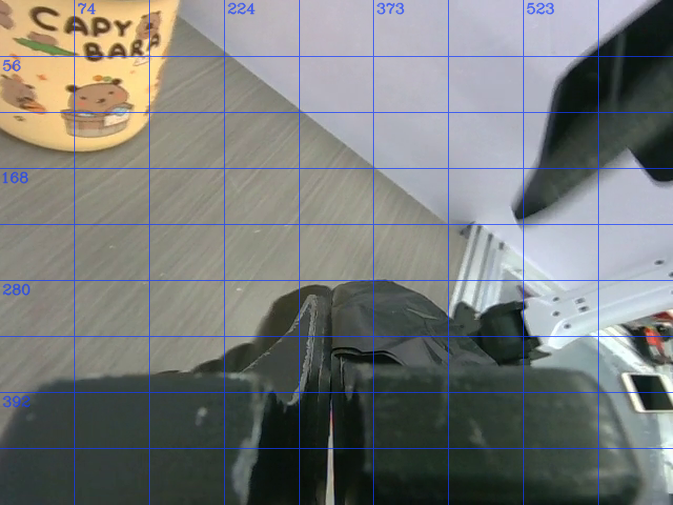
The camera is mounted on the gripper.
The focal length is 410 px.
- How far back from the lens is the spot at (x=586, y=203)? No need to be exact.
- 28 inches
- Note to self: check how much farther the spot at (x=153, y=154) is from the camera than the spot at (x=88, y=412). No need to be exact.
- 21 inches
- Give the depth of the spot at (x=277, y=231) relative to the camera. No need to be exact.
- 23 inches
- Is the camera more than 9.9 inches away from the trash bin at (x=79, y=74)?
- Yep
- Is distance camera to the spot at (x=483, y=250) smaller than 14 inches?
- Nope
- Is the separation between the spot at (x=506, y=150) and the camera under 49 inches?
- Yep
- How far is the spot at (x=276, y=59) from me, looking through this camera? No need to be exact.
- 30 inches
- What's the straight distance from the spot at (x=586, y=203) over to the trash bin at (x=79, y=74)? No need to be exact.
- 30 inches
